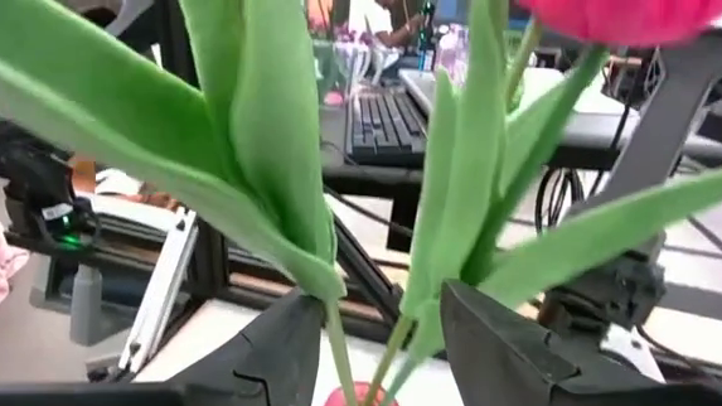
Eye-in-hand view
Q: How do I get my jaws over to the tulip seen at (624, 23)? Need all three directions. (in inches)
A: right: 2.0 inches; up: 2.6 inches; forward: 0.1 inches
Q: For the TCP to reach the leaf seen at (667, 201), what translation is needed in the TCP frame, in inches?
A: right: 2.7 inches; up: 1.1 inches; back: 0.0 inches
